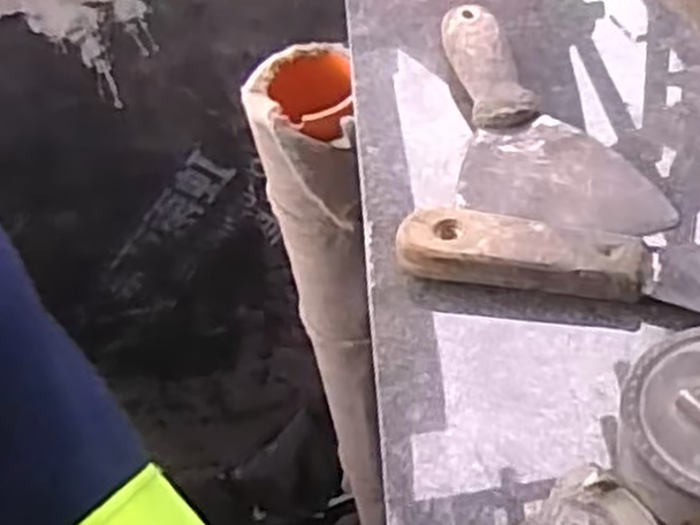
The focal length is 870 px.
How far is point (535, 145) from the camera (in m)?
0.423
